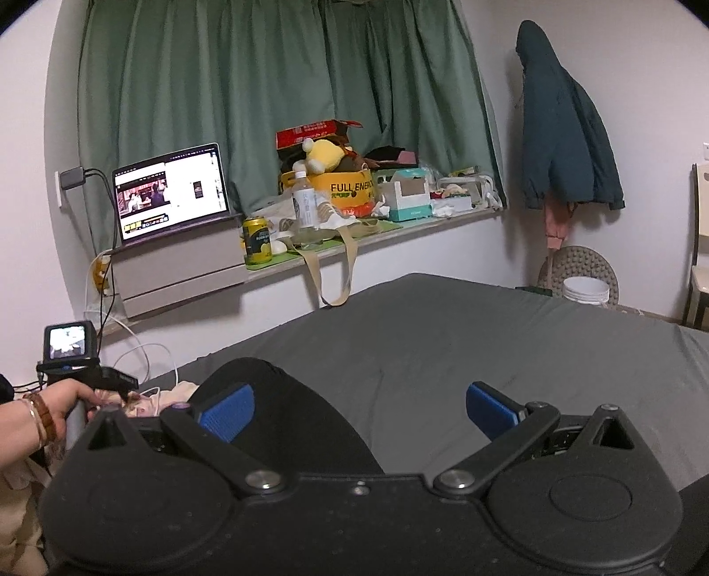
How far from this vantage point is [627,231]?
1.28 m

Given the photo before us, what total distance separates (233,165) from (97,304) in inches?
32.84

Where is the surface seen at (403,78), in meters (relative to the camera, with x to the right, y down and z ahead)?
(0.235, -1.217, 1.447)

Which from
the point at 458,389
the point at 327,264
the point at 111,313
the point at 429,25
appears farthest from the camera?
the point at 429,25

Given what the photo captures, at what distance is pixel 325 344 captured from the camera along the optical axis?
2.247 feet

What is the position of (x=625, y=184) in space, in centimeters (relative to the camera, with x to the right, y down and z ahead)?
(136.8, -62.5, 120.1)

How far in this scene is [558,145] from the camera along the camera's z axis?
1086 millimetres

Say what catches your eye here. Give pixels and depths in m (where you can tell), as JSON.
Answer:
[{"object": "cluttered shelf before green curtains", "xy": [340, 190], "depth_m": 1.256}, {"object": "open laptop", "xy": [171, 191], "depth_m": 0.700}, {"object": "black-clad knee", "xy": [284, 408]}]

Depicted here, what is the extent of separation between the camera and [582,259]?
5.042ft

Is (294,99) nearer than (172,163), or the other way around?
(172,163)

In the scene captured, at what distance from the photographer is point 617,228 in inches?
52.33

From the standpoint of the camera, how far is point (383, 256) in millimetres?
1022

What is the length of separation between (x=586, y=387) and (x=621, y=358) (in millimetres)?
129

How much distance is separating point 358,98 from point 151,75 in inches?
42.06

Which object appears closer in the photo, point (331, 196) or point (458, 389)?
point (458, 389)

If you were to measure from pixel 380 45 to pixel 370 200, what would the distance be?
40.42 inches

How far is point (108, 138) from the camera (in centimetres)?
86.0

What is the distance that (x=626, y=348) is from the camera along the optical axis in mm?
467
